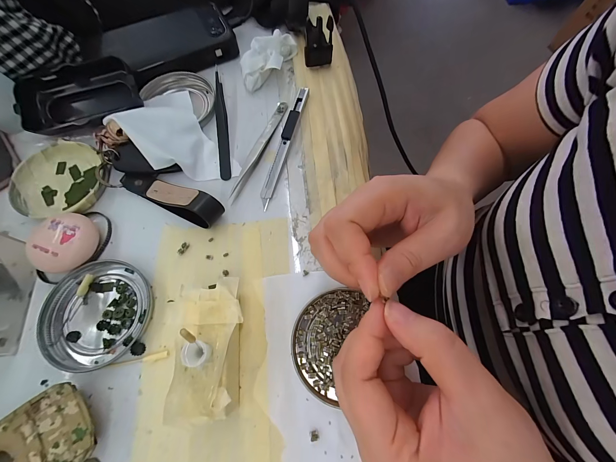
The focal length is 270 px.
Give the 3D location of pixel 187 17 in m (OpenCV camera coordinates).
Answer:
(-0.136, -0.242, 0.303)

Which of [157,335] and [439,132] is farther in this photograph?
[439,132]

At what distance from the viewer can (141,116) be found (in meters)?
0.25

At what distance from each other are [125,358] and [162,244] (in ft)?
0.29

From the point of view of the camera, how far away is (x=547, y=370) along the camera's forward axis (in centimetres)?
17.5

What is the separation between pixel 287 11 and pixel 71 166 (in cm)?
28.6

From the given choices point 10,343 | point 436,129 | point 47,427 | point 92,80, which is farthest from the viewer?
point 436,129

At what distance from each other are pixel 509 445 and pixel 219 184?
0.834 feet

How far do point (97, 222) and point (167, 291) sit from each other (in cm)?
9.3

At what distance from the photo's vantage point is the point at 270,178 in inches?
9.88

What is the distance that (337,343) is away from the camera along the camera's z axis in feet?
0.64

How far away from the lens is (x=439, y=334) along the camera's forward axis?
0.406 feet

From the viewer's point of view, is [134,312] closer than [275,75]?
Yes

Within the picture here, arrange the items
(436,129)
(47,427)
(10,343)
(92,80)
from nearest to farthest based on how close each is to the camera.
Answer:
1. (47,427)
2. (10,343)
3. (92,80)
4. (436,129)

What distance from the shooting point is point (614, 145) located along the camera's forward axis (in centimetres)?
15.4

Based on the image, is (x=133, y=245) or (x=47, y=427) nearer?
(x=47, y=427)

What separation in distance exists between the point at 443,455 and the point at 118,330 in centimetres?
22.2

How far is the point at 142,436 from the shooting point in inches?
7.14

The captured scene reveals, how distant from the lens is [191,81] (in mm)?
292

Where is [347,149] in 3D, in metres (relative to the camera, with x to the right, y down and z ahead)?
(0.038, -0.080, 0.261)

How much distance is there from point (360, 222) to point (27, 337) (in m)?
0.27

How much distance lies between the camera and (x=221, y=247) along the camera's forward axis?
230 millimetres

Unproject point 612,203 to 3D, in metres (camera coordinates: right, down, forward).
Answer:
(0.178, -0.016, 0.156)
